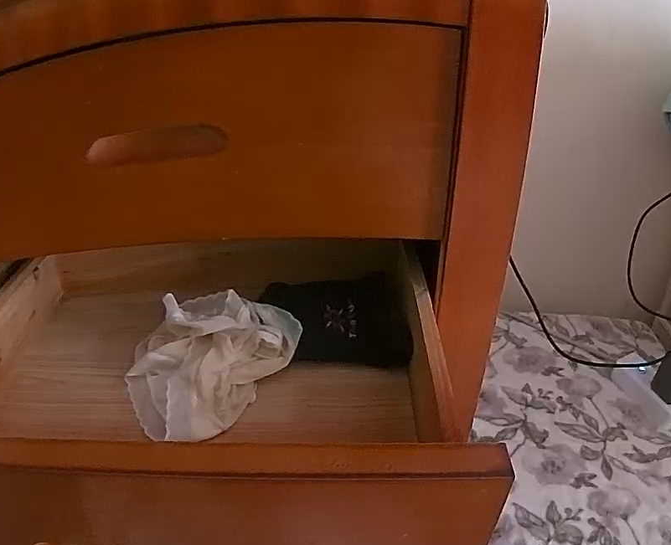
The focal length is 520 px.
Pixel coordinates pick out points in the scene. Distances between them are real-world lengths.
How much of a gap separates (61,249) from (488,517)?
0.342 m

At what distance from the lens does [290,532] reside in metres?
0.199

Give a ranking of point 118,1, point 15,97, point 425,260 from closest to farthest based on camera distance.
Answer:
point 118,1 < point 15,97 < point 425,260

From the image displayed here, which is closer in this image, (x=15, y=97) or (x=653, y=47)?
(x=15, y=97)

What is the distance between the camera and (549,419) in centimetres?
55.7

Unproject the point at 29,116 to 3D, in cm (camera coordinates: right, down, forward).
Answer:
(-20.9, -12.2, 30.4)

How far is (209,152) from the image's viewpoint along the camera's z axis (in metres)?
0.326

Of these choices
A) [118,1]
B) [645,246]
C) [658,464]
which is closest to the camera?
[118,1]

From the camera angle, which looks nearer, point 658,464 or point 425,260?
point 425,260

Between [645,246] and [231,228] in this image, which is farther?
[645,246]

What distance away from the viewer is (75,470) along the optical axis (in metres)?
0.183

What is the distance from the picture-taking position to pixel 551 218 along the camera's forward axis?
28.23 inches

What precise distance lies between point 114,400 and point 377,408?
0.647 ft

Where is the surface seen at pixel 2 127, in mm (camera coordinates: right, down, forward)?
(-235, -120, 306)

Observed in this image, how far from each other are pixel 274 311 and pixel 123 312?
161 millimetres

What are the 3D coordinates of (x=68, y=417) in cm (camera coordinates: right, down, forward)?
(-20.3, 9.8, 34.0)

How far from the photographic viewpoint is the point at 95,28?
0.907ft

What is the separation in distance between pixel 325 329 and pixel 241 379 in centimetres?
8.0

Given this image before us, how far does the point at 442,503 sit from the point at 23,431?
0.314 meters

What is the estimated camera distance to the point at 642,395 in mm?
576

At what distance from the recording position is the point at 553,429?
0.545 m

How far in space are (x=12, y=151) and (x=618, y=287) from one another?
2.708ft

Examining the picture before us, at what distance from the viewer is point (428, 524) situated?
0.637 ft
